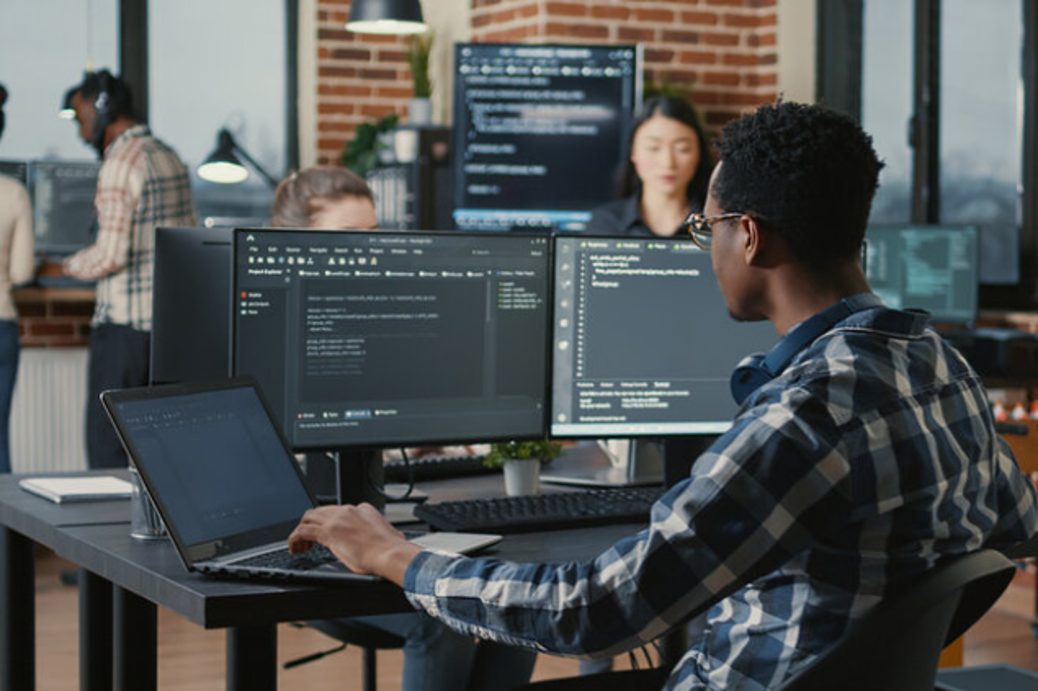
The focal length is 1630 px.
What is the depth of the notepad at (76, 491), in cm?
243.7
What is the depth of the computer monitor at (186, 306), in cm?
238.9
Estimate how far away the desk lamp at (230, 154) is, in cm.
564.5
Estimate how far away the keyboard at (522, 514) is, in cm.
225.4
